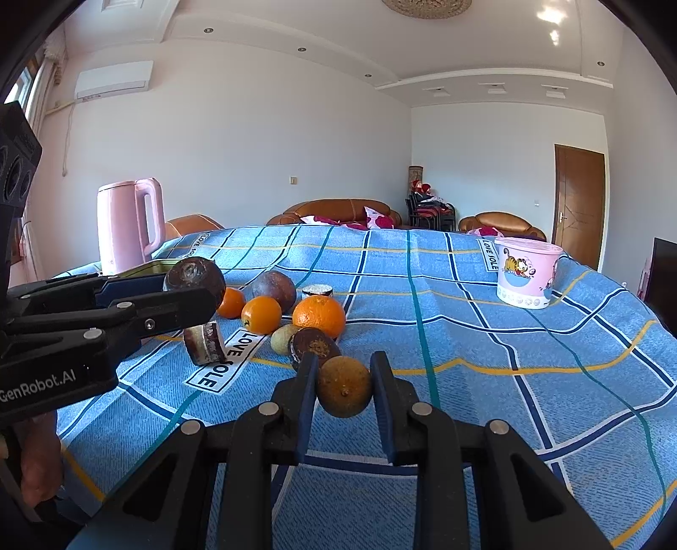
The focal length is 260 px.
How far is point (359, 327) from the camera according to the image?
0.24 meters

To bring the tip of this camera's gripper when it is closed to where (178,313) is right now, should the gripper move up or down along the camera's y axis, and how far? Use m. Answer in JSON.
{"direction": "up", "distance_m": 0.027}

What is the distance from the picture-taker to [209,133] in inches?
76.79

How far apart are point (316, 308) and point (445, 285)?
0.715ft

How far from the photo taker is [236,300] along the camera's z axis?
0.26 meters

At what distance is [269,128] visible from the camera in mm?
2378

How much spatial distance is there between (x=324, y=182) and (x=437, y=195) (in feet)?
6.95

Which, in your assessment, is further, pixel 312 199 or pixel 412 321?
pixel 312 199

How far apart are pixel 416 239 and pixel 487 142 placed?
165.42 inches

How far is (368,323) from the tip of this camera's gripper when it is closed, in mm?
122

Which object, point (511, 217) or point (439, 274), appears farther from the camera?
point (511, 217)

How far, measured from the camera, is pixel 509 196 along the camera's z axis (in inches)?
126.75

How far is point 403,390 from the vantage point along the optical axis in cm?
9.1

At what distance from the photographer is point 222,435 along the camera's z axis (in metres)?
0.07

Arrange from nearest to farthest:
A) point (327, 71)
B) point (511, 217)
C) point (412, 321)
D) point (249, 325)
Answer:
point (249, 325), point (412, 321), point (327, 71), point (511, 217)

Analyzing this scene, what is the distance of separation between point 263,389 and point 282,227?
1.428 feet

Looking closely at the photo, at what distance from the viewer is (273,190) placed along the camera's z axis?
8.668ft

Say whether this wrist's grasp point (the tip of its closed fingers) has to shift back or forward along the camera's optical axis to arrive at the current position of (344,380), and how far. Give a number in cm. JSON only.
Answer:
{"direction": "back", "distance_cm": 2.8}

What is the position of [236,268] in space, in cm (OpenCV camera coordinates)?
(-19.0, -4.1, 44.3)

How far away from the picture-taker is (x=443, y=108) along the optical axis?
3.47 m

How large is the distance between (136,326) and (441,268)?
0.42m

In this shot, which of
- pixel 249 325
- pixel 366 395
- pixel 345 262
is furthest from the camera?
pixel 345 262

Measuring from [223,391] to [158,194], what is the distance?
1.620 ft

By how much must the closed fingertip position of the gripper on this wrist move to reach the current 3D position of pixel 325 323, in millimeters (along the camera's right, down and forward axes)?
(-14, -10, 83)

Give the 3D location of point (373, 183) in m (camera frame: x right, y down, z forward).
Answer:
(0.481, -1.621, 3.668)

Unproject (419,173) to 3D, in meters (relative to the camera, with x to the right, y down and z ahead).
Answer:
(1.392, -2.111, 4.182)
